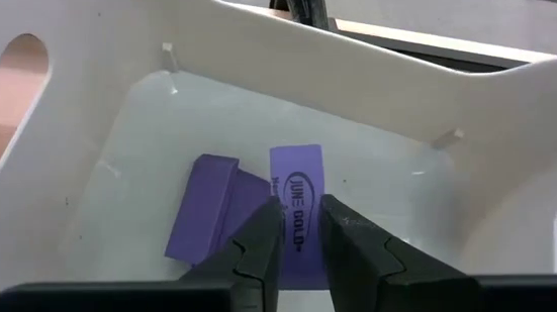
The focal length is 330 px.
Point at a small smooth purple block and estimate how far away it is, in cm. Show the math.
Location: (297, 160)
Opposite edges: (295, 146), (305, 288)
Span in the image = √((305 - 295)² + (288 - 146)²) = 142 px
Real span ≈ 4.6 cm
Depth = focal length × real span / span in the image = 330 × 4.6 / 142 = 10.7 cm
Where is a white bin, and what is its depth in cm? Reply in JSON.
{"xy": [104, 21], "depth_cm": 12.3}
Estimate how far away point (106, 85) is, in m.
0.140
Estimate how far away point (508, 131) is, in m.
0.138
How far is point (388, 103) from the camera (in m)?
0.152
